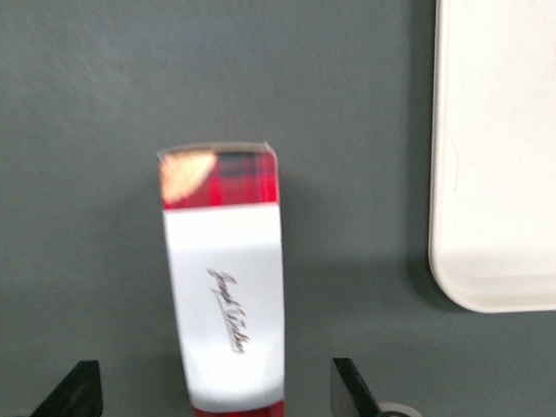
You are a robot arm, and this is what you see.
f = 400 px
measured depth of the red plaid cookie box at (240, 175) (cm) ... 12.7
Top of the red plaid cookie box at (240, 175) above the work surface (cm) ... 8.7
